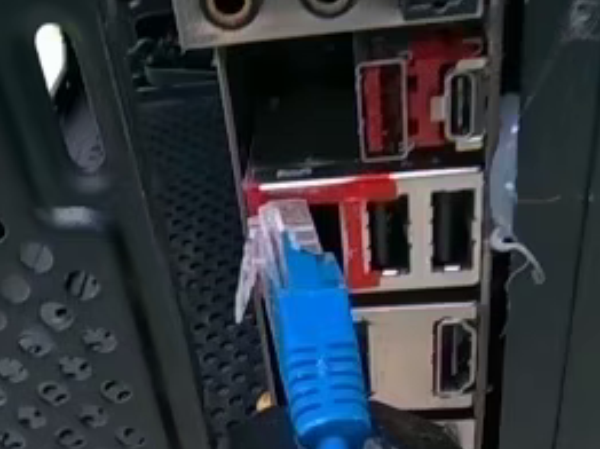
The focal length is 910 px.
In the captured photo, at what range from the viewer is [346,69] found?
0.133 meters

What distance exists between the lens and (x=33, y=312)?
0.133 metres

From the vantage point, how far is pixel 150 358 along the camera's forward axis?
13.8 centimetres

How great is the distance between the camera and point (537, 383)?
0.142 meters

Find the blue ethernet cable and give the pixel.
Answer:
(317, 353)

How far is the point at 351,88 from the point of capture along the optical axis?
0.134 metres

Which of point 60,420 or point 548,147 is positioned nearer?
point 548,147

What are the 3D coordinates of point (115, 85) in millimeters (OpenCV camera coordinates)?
(-23, -17, 112)

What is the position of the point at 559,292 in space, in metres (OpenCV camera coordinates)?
(0.037, 0.010, 0.133)

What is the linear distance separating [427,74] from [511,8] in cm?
1.2

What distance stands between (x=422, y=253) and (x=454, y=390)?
0.091 ft

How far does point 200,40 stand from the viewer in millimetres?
114

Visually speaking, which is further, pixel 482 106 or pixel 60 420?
pixel 60 420

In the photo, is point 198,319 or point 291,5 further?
point 198,319

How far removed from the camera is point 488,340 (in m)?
0.141

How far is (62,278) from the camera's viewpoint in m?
0.129

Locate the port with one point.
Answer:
[326, 230]
